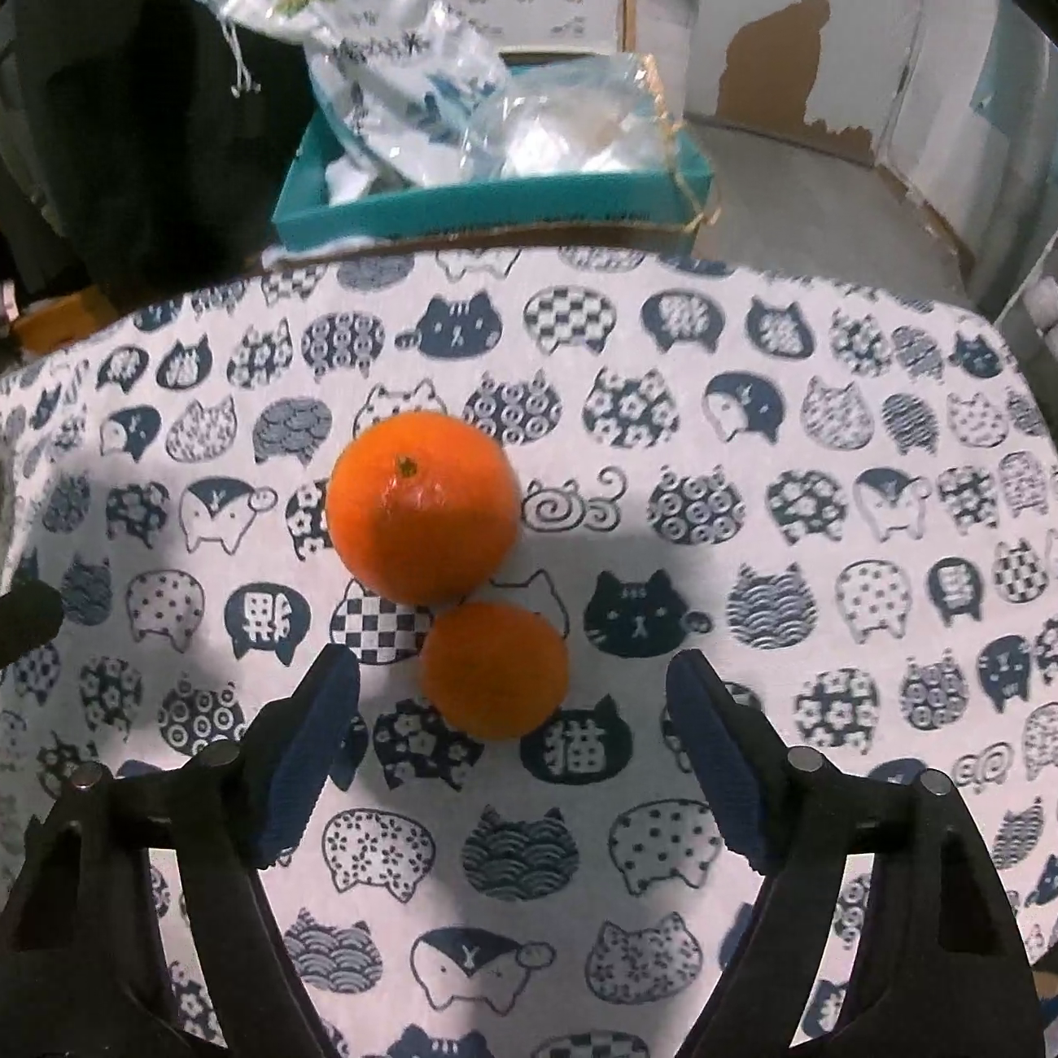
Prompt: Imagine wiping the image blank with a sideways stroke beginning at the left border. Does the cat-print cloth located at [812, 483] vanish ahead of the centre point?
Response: no

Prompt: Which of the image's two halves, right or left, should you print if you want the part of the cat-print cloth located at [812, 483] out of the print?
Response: left

